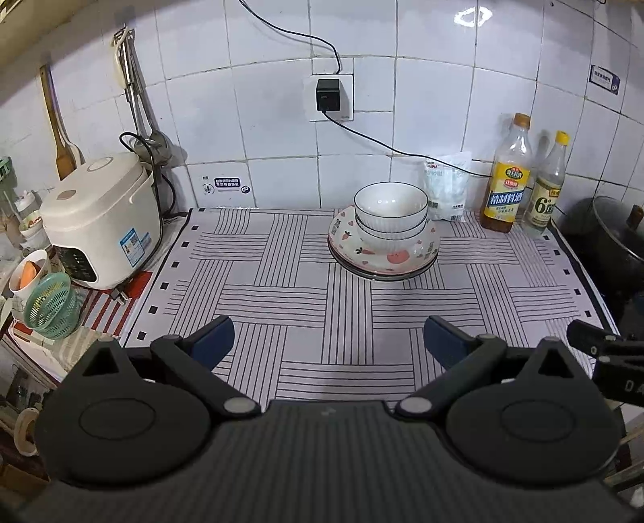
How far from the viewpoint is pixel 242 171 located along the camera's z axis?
624 mm

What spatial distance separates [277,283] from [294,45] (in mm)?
425

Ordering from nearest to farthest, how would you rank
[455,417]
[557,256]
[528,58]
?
[455,417]
[528,58]
[557,256]

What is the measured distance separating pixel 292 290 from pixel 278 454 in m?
0.456

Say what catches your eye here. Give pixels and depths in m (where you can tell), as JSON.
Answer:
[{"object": "plates", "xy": [382, 258], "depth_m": 0.514}, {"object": "striped mat", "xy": [258, 258], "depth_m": 0.562}, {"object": "tabletop", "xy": [306, 298], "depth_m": 0.486}, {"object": "rice cooker", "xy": [101, 221], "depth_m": 0.415}, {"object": "bowls", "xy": [391, 211]}, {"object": "salt bag", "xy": [447, 193], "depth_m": 0.567}]

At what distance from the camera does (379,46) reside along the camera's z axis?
432 mm

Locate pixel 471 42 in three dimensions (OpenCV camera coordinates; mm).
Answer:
(265, -379, 400)

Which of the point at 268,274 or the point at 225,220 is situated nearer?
the point at 268,274

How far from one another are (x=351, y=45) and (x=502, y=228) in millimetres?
486

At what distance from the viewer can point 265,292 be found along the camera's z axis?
19.60 inches

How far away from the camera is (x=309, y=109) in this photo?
1.712 feet

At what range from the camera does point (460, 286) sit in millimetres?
485

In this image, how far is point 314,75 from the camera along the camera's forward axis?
0.478 metres

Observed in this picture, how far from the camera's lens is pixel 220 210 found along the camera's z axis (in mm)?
656

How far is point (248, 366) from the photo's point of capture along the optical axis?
39.7 centimetres

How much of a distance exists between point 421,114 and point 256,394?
55.3 centimetres

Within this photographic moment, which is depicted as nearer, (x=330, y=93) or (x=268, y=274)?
(x=330, y=93)

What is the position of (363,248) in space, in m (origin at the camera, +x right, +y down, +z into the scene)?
(0.068, -0.003, 0.533)
